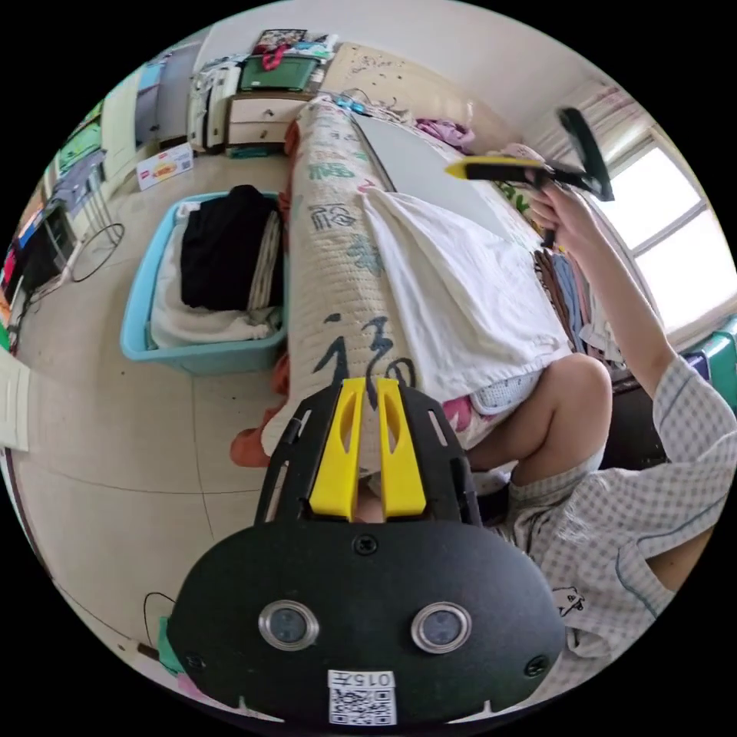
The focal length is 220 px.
Distance between the point at (525, 342) and the point at (374, 342) please
Report lengths in meters. Reply in plain English.
I'd say 0.306 m.
Can you measure the point at (381, 342) to the point at (512, 499)? Report lengths in meters. Reply in plain English.
It's about 0.600 m.
Of the two, the point at (525, 342) and the point at (381, 342), which one is farther back? Reply in plain English.
the point at (525, 342)
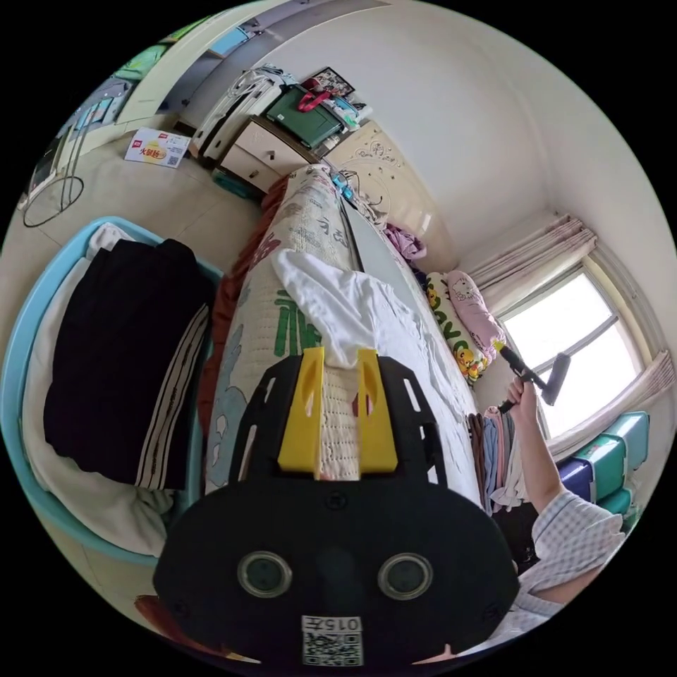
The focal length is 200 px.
Distance between the point at (270, 428) and the point at (467, 204) please
Report lengths in meters. Reply in plain English.
I'd say 2.905 m.
Can you measure the point at (415, 247) to the point at (333, 281)? Report lengths in meters. Reply in plain English.
It's about 1.965 m.
Of the two, the point at (218, 417) and the point at (498, 462), which one is farther back? Reply in plain English.
the point at (498, 462)
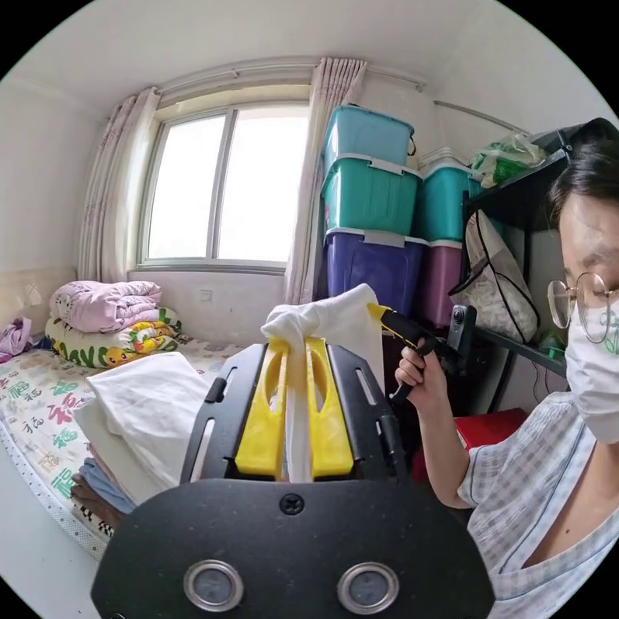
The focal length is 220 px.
Distance between the point at (194, 311) and the point at (378, 160) please
Report lengths in meters. Reply in plain English.
I'd say 1.666 m.
Can you measure the point at (238, 228) to the point at (366, 203)? Report lengths in meters. Reply in plain English.
It's about 1.232 m.
Of the two, the point at (378, 160) and the point at (190, 300), which one is farther back? Reply in plain English.
the point at (190, 300)
